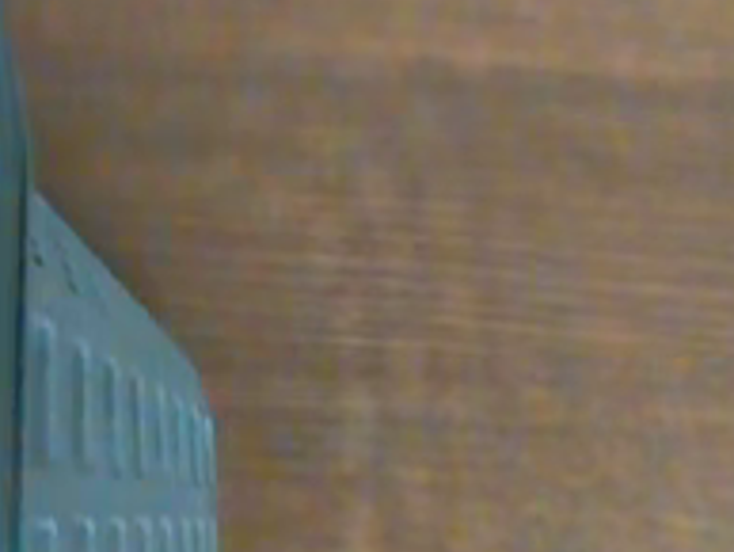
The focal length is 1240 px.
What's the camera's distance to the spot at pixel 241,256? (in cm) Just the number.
45.7

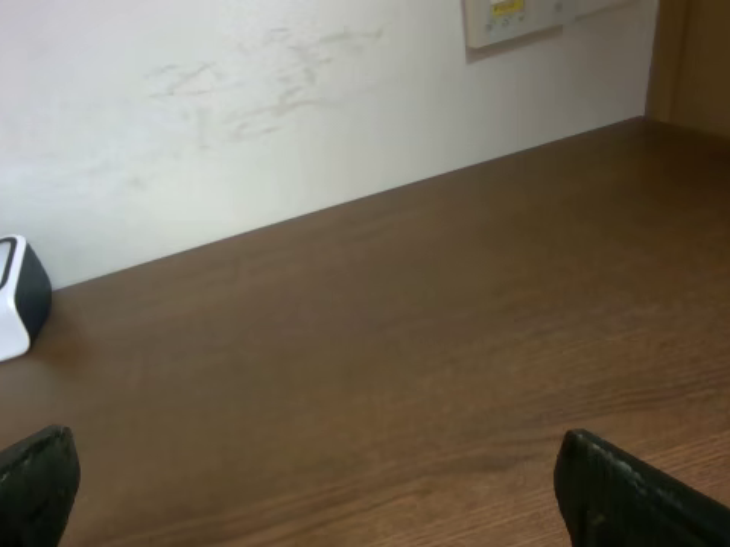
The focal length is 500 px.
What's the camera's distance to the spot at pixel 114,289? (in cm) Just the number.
54.6

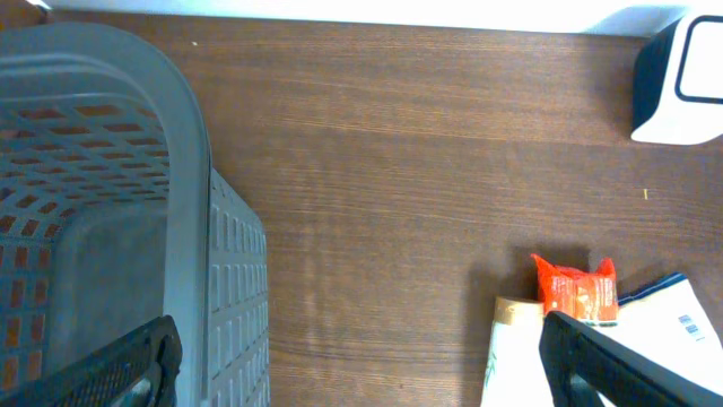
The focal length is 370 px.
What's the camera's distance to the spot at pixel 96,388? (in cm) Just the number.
6.7

